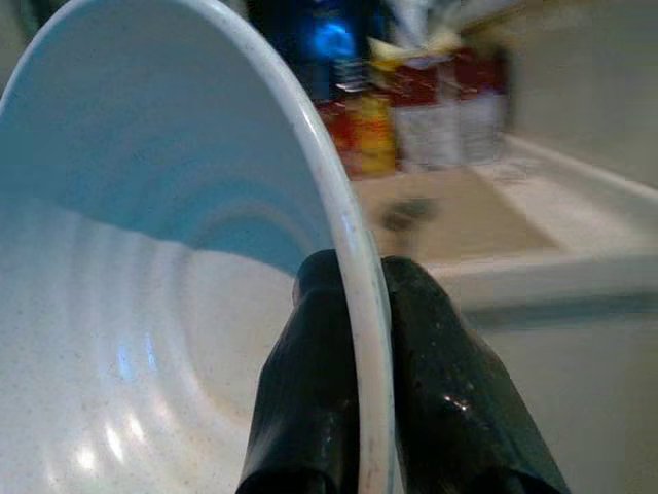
proximity winner the point at <389, 238> vs the bowl at <154, 269> ... The bowl at <154, 269>.
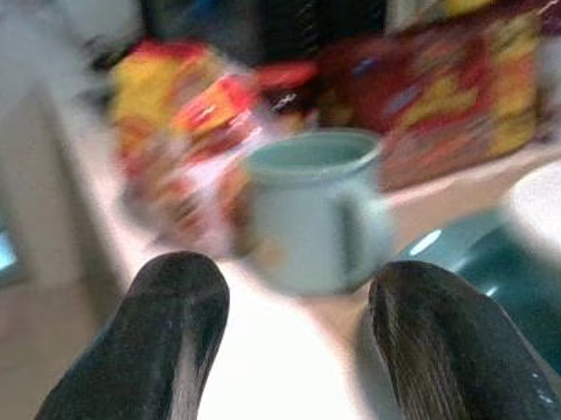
proximity winner the pale green mug at <314, 223> vs the point at <483, 153> ... The pale green mug at <314, 223>.
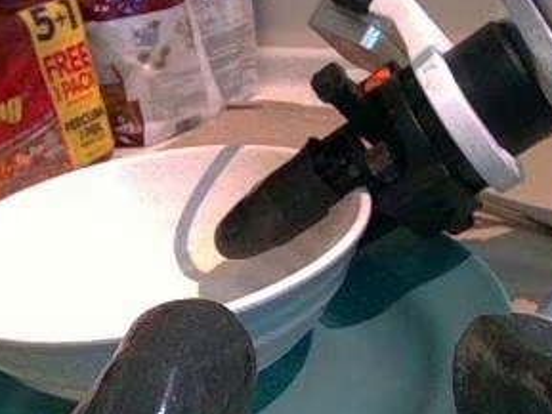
proximity winner the point at <260, 178> vs the point at <81, 163> ... The point at <260, 178>.
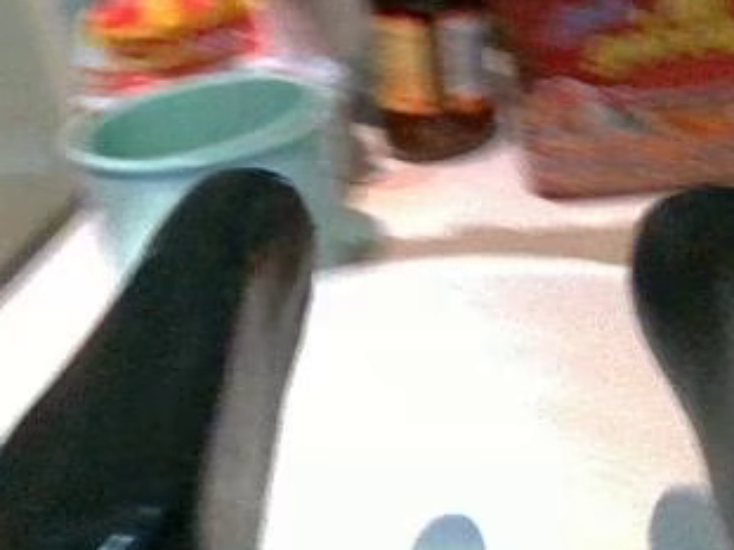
proximity winner the point at <152, 310> vs the point at <624, 53> ... The point at <152, 310>.
